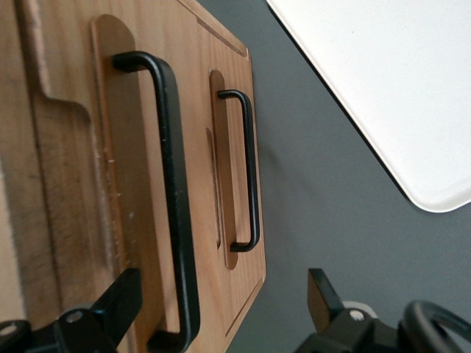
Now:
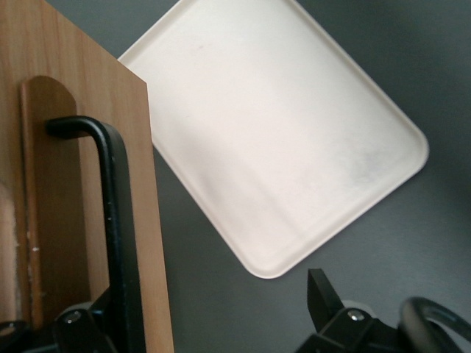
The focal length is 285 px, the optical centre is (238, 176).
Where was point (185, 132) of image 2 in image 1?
[350, 49]
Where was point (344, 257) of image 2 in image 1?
out of view
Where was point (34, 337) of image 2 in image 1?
on the gripper
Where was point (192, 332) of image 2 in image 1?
[337, 255]
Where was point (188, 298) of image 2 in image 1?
[336, 224]
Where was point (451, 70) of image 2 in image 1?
out of view
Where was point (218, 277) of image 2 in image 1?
[372, 207]
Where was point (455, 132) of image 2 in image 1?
out of view
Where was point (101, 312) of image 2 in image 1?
on the gripper
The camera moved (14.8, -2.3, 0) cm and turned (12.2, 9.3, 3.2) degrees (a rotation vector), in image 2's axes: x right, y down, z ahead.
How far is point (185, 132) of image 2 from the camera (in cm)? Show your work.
Same point in image 1: (350, 49)
Lens distortion: small
Without the rotation = (350, 49) rotated by (-12.2, -9.3, -3.2) degrees = (289, 116)
Disparity in x = 289 - 185 = 104 px
Pixels from centre = 289 - 238 = 51 px
Depth = (focal length × move right - pixels from centre × move ahead) / disparity = (285 × 14.8 - 51 × 0) / 104 = (4218 - 0) / 104 = 4218 / 104 = 40.6 cm
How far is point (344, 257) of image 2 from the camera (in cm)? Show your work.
Same point in image 1: out of view, so can't triangulate
Estimated depth ≈ 35.3 cm
